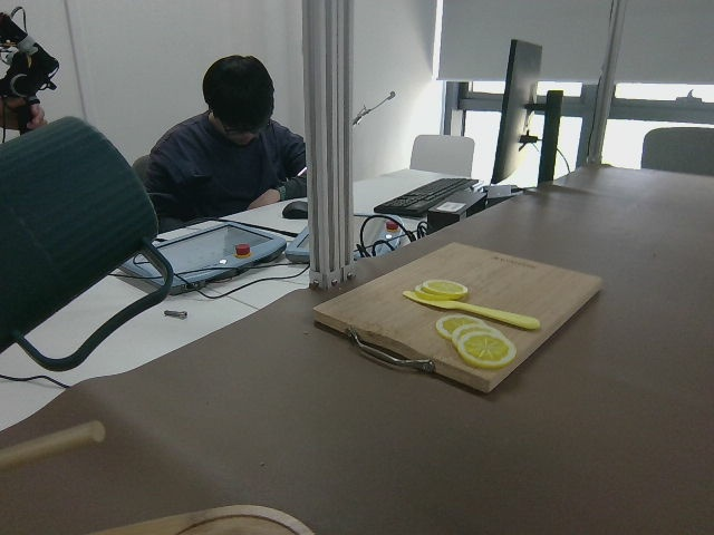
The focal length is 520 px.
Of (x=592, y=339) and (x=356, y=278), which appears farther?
(x=356, y=278)

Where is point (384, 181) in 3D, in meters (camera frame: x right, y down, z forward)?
(0.093, -0.314, 1.820)

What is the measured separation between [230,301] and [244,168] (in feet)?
2.757

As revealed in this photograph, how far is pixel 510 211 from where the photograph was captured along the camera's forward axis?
108.7 cm

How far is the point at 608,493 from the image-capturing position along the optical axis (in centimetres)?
38.1

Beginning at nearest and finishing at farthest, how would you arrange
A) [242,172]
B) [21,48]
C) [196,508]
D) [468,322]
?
[196,508] < [468,322] < [21,48] < [242,172]

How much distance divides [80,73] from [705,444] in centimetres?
244.9

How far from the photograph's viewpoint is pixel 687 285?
28.47 inches

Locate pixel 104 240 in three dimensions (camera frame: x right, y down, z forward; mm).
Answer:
(-120, -14, 246)

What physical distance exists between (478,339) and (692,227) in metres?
0.678

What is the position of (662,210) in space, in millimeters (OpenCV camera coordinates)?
(637, -127, 1084)

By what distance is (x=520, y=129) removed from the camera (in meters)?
1.304

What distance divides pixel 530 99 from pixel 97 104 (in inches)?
71.58

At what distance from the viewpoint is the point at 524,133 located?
1365 mm

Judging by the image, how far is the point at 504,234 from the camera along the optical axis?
0.945m

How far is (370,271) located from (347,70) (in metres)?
0.280

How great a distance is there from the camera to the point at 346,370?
1.754ft

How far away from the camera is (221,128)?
164.1cm

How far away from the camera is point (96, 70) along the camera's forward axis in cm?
219.0

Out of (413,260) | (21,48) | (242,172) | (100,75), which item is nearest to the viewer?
(413,260)

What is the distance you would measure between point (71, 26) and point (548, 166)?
1.942m

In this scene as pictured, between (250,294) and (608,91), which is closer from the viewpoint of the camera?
(250,294)

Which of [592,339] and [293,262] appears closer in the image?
[592,339]
